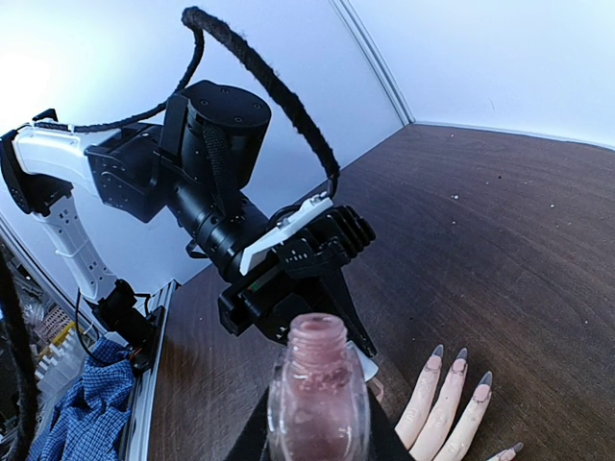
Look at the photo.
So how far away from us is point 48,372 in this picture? The camera is 600 millimeters from point 48,372.
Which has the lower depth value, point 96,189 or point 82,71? Point 96,189, by the look of it.
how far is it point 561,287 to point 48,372 I'd say 1030 millimeters.
